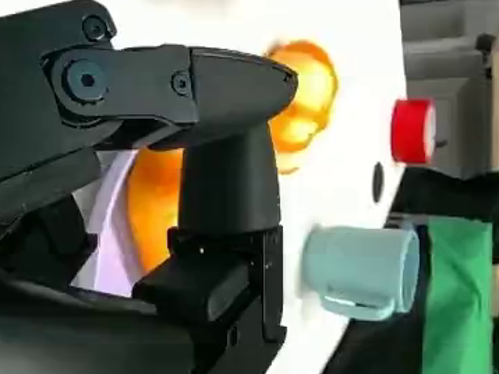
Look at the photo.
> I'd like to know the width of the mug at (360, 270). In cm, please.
11.3 centimetres
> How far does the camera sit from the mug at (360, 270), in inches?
19.5 inches
